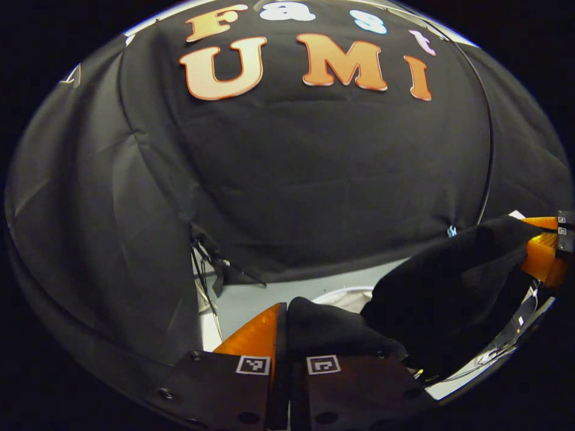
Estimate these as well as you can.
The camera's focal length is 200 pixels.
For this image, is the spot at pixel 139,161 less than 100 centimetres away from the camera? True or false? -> true
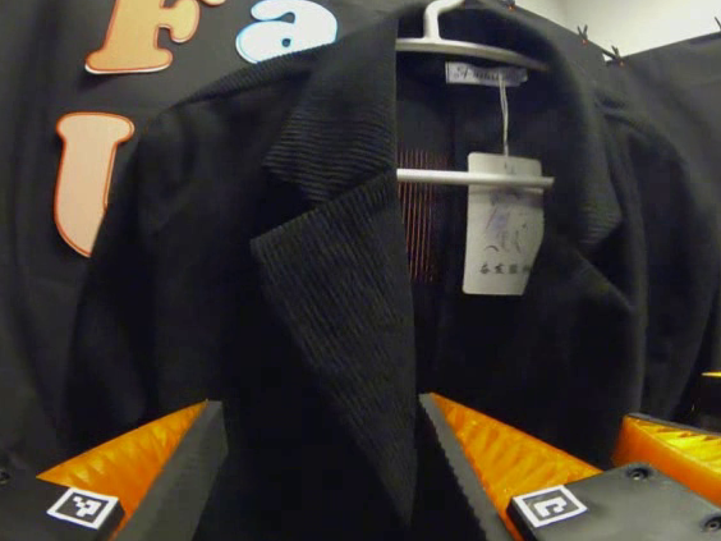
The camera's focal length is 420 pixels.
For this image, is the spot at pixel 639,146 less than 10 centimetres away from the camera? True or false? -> false
